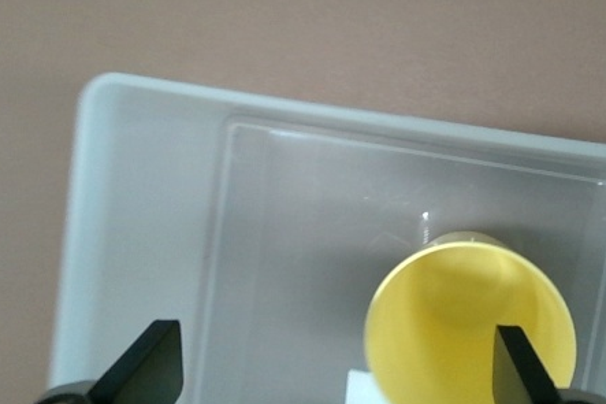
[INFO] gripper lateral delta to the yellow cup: right 4.4 cm
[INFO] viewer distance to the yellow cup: 27.5 cm
